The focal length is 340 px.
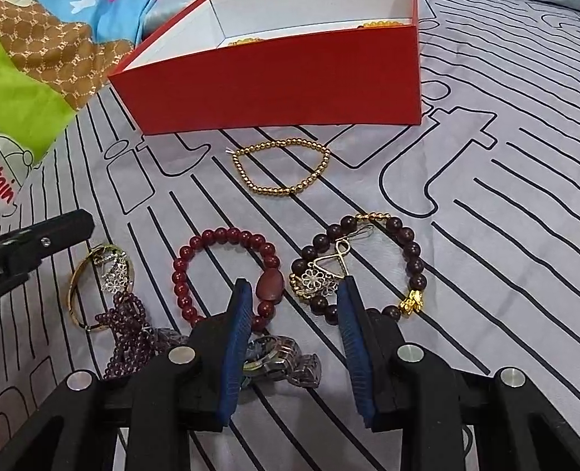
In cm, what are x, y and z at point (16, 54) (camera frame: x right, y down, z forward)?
(-39.7, -24.7, 32.5)

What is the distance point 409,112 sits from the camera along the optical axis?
187 mm

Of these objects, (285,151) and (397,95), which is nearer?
(397,95)

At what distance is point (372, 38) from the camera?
0.15 metres

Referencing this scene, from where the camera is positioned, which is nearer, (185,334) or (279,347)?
(279,347)

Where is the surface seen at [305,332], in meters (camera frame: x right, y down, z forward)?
(0.007, 0.043, 0.147)

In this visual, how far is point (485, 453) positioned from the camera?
6.0cm

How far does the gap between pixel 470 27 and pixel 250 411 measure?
1.129 ft

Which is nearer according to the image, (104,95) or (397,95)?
(397,95)

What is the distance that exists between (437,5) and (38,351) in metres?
0.48

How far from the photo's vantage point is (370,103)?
0.624 feet

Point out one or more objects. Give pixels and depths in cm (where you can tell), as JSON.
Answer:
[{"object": "red box", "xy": [281, 91], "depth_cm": 19.9}, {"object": "gold bangle", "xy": [74, 293]}, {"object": "bed", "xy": [543, 249], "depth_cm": 13.0}]

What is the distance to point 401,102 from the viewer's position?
0.601 ft

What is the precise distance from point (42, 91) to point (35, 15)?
0.16 metres

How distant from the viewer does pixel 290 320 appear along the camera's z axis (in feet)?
0.50

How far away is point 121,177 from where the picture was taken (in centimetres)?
24.9

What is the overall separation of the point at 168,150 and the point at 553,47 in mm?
347

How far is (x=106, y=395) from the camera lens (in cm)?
7.1
